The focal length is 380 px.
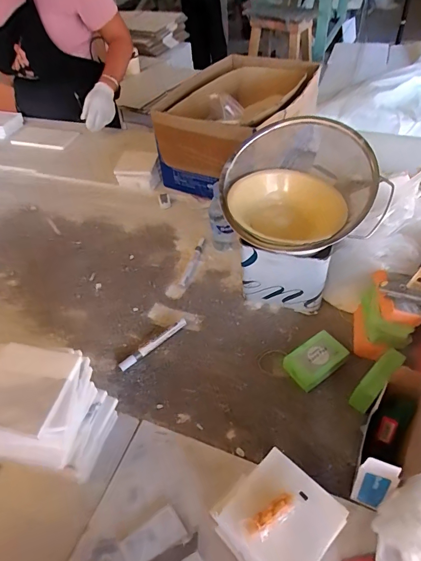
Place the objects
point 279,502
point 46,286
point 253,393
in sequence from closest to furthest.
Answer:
point 279,502 < point 253,393 < point 46,286

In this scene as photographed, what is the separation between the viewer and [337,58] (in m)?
2.122

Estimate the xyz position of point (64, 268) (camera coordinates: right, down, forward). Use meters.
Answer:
(-0.328, -0.028, 0.859)

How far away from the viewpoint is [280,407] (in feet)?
1.986

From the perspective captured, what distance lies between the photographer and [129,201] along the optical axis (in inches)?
39.87

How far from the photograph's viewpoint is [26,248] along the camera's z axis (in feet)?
3.043

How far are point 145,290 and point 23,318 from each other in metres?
0.250

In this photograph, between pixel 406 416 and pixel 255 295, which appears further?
pixel 255 295

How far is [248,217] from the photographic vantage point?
24.93 inches

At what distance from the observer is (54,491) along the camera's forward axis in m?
0.544

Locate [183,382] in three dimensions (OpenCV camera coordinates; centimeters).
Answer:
(-4.6, 17.4, 65.2)

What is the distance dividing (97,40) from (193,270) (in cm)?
97.3

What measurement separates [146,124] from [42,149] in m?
0.946

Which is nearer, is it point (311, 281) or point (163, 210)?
point (311, 281)

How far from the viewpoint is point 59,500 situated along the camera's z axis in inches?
21.08

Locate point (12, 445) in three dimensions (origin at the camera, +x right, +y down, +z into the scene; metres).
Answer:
(-0.234, 0.195, 0.453)

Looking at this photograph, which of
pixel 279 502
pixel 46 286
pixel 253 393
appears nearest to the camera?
pixel 279 502

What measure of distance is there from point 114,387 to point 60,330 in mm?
183

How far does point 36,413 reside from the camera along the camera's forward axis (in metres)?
0.424

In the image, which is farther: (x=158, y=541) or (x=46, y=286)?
(x=46, y=286)

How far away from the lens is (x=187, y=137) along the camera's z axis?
85.9 centimetres

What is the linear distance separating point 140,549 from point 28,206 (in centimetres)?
89.0

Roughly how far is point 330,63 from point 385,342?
2012 millimetres
